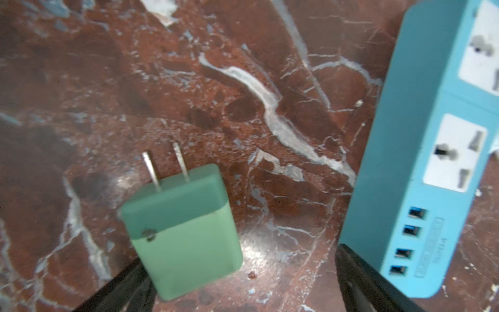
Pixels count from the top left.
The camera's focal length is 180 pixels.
> Suppose the robot is aiming for the blue power strip near (x=434, y=130) but is positioned above the green USB charger near (x=177, y=219) by mistake. To fix this, should it move left or right? Answer in JSON.
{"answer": "right"}
> Nudge the blue power strip near (x=434, y=130) a little rightward in the picture: are the green USB charger near (x=177, y=219) and the blue power strip near (x=434, y=130) then further apart or closer together? Answer in JSON.
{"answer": "further apart"}
> With y measured upward from the image's bottom edge, is the y of the green USB charger near (x=177, y=219) greater than the y of the blue power strip near (x=434, y=130)? Answer in JSON.
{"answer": "no"}
